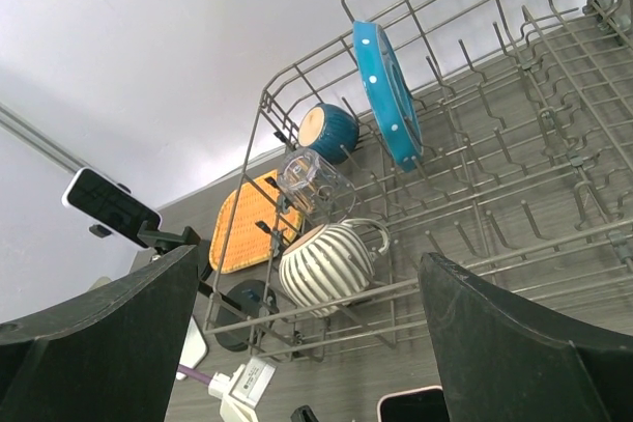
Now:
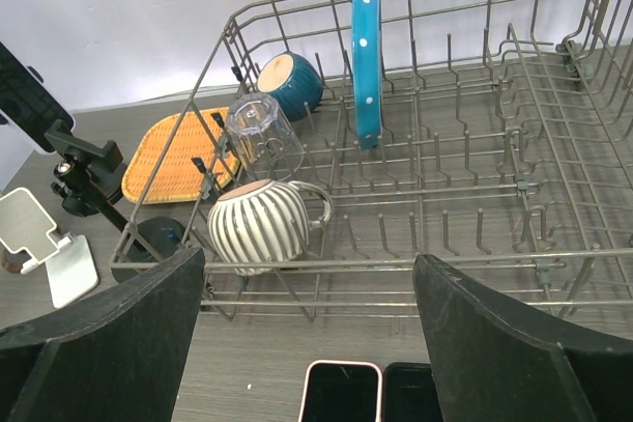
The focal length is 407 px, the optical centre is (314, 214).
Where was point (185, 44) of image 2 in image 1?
[235, 123]
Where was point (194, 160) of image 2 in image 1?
[258, 224]
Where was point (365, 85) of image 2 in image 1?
[386, 115]
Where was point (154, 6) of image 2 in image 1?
[202, 101]
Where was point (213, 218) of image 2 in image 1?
[282, 271]
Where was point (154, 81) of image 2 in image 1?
[219, 162]
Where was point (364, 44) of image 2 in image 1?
[374, 80]
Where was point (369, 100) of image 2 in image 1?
[394, 127]
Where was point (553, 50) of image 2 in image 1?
[580, 14]
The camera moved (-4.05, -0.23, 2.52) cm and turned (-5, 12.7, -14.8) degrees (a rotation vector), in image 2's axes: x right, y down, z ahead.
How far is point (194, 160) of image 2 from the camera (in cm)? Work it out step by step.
In image 1: (258, 224)
Lens distortion: small
With the camera's turn undone = (258, 224) rotated by (5, -12.7, 14.8) degrees = (166, 161)
Parallax in x = 166 - 194 = -28 px
Pixels from centre = 166 - 314 = -148 px
Depth = (focal length * move right - pixels from centre * move ahead) / parallax = (407 * (-4.05) - (-148) * 2.52) / (-28) = (-1648.35 - (-372.96)) / (-28) = -1275.39 / (-28) = 45.5 cm
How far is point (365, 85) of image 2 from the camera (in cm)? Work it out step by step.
In image 1: (386, 115)
Lens distortion: small
With the camera's turn undone = (386, 115) rotated by (5, -12.7, 14.8) degrees = (324, 90)
Parallax in x = 324 - 365 = -41 px
Pixels from centre = 324 - 314 = 10 px
Depth = (focal length * move right - pixels from centre * move ahead) / parallax = (407 * (-4.05) - 10 * 2.52) / (-41) = (-1648.35 - 25.2) / (-41) = -1673.55 / (-41) = 40.8 cm
